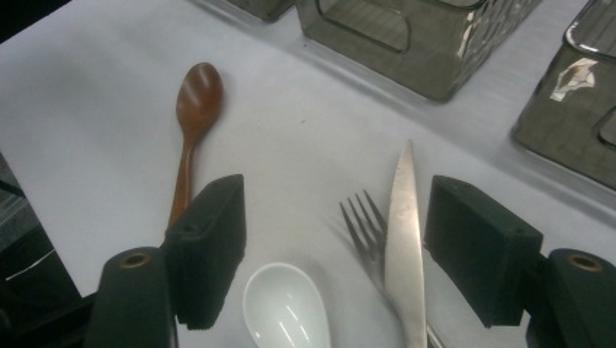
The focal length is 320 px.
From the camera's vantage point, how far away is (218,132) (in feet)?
0.840

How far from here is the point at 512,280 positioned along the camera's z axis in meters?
0.068

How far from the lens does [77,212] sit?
244 mm

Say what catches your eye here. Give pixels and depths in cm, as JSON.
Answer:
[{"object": "white ceramic spoon", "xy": [286, 308], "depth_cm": 16.8}, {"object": "fork", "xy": [363, 224], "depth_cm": 19.7}, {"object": "knife", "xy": [406, 239], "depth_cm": 17.7}]

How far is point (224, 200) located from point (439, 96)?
0.631 ft

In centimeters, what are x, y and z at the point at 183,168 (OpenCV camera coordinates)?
(-9.1, -0.4, 23.2)

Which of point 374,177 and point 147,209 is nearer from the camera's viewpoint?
point 374,177

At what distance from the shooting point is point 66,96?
31.7 cm

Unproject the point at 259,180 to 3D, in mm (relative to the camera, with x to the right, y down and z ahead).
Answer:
(-35, 5, 227)

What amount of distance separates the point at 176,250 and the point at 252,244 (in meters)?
0.143

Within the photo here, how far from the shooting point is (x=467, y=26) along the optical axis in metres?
0.171

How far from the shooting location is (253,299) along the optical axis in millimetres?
169

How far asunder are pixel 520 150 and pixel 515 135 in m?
0.010

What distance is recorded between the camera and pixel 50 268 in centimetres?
30.4

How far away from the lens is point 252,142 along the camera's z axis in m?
0.245

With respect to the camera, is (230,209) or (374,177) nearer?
(230,209)

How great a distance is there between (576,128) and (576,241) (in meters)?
0.062

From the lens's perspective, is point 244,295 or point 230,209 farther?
point 244,295
